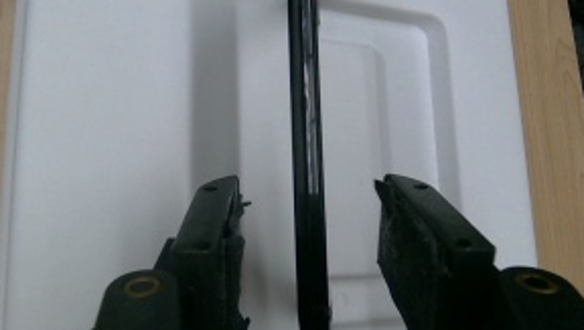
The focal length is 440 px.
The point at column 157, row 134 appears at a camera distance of 26.3 cm.
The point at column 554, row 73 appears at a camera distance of 39.6 cm.
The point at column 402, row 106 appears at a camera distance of 32.3 cm.
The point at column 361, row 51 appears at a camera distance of 31.7 cm.
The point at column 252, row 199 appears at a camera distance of 27.5 cm.
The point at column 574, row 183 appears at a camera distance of 38.2 cm.
